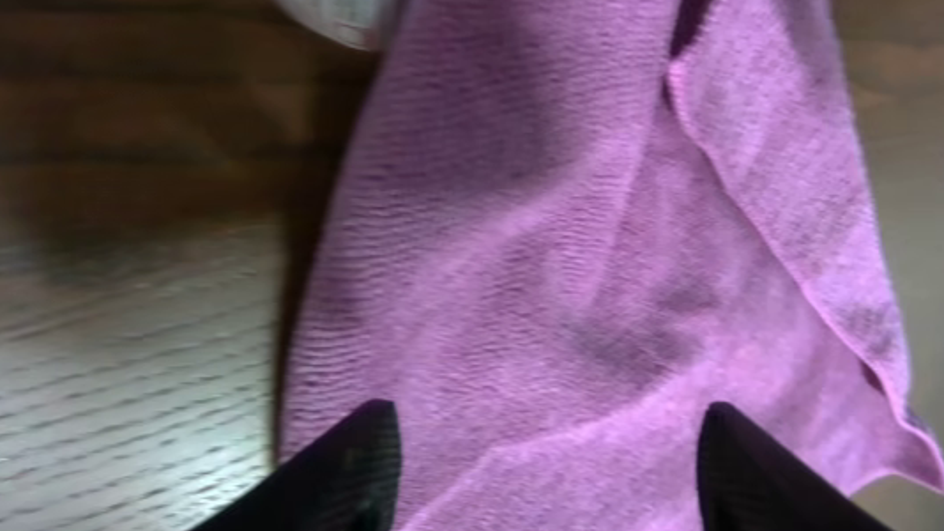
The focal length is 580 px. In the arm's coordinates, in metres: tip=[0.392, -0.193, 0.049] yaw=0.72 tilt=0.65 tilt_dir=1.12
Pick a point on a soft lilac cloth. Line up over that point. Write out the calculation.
Soft lilac cloth: pixel (600, 268)
Going straight down, the gripper lands at: (421, 333)
Gap right in the image ≈ 0.053 m
Gap up in the image ≈ 0.007 m
Image right, in the arm's axes = (cos(yaw), sin(yaw)) = (cos(0.72), sin(0.72)) = (0.752, 0.659)
Image up, in the arm's axes = (-sin(yaw), cos(yaw)) = (-0.659, 0.752)
Move = gap right · image right + gap up · image up = 0.053 · (0.752, 0.659) + 0.007 · (-0.659, 0.752) = (0.035, 0.040) m
Goal = tip + move = (0.392, -0.193) + (0.035, 0.040) = (0.427, -0.153) m
Length of the move = √(0.035² + 0.040²) = 0.053 m
Lined up to begin with (within 0.02 m)? 0.053 ≥ 0.02, so no
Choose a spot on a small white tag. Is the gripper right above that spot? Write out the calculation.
Small white tag: pixel (349, 11)
Going straight down, the gripper lands at: (421, 333)
Gap right in the image ≈ -0.010 m
Gap up in the image ≈ 0.071 m
Image right, in the arm's axes = (cos(yaw), sin(yaw)) = (cos(0.72), sin(0.72)) = (0.752, 0.659)
Image up, in the arm's axes = (-sin(yaw), cos(yaw)) = (-0.659, 0.752)
Move = gap right · image right + gap up · image up = -0.010 · (0.752, 0.659) + 0.071 · (-0.659, 0.752) = (-0.054, 0.047) m
Goal = tip + move = (0.392, -0.193) + (-0.054, 0.047) = (0.338, -0.146) m
Length of the move = √((-0.054)² + 0.047²) = 0.072 m
Lined up (within 0.02 m)? 0.072 ≥ 0.02, so no
